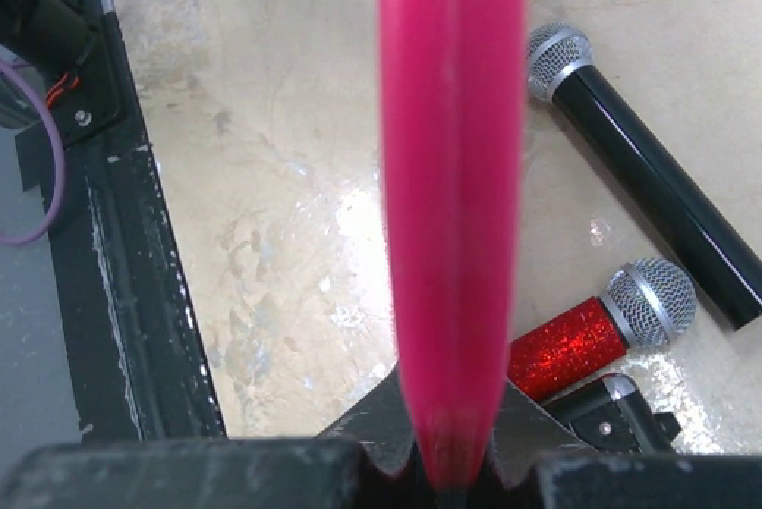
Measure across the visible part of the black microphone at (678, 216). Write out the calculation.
Physical size ≈ 22.4 cm
Edge pixels: (532, 32), (757, 316)
Apparent size = √((757 - 532)² + (316 - 32)²) = 362 px
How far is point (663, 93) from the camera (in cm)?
38.6
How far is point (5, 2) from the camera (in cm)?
45.3
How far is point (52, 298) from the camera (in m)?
0.47
